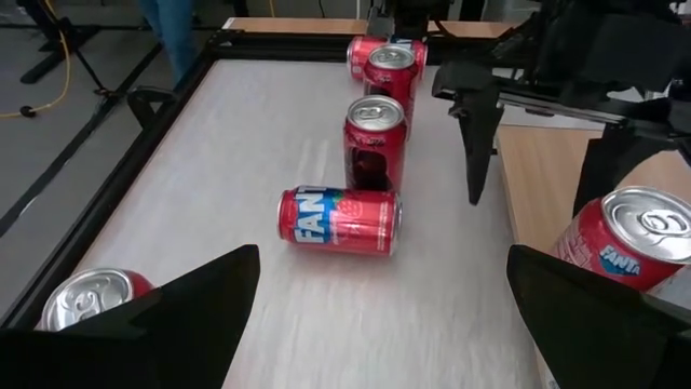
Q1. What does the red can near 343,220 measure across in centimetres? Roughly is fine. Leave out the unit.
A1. 6

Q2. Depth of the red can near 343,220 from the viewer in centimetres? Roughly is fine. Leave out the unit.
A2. 34

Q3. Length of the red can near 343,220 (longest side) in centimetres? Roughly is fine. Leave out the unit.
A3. 12

